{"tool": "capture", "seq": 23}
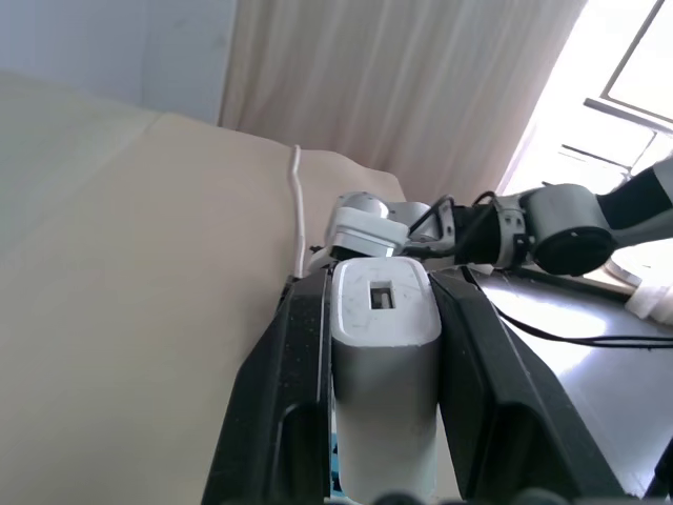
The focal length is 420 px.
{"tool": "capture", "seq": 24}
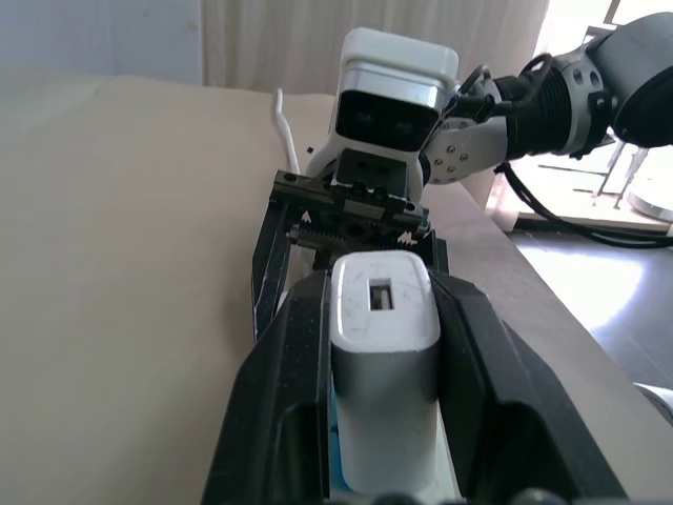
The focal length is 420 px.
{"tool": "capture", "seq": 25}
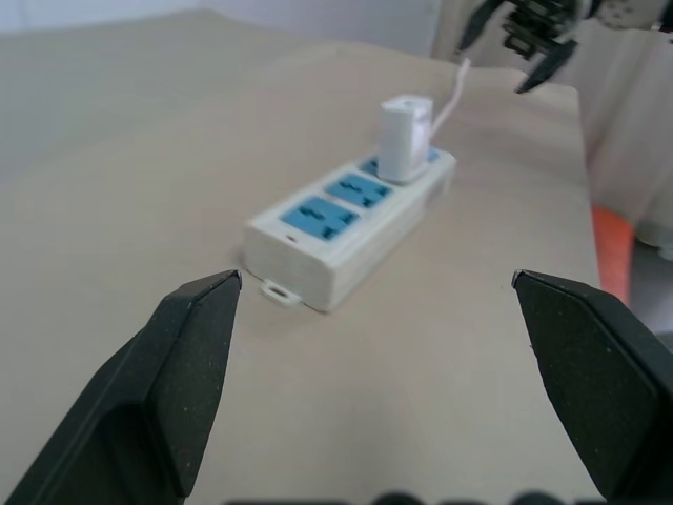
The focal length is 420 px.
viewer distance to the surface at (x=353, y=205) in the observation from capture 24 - 0.6 feet
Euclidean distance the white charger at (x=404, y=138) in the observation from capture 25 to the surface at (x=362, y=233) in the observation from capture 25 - 0.2 feet
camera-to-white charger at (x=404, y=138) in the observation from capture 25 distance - 0.8 feet
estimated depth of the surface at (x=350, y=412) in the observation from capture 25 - 0.5 feet
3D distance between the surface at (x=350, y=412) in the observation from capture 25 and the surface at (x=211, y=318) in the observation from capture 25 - 0.3 feet
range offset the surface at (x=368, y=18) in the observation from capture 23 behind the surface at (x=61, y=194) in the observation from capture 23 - 2.6 feet
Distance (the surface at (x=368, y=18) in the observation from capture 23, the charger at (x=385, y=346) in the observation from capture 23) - 4.3 feet
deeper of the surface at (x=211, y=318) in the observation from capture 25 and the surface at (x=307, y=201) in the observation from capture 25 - The surface at (x=307, y=201) in the observation from capture 25
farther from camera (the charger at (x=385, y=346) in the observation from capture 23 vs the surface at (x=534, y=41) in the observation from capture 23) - The surface at (x=534, y=41) in the observation from capture 23
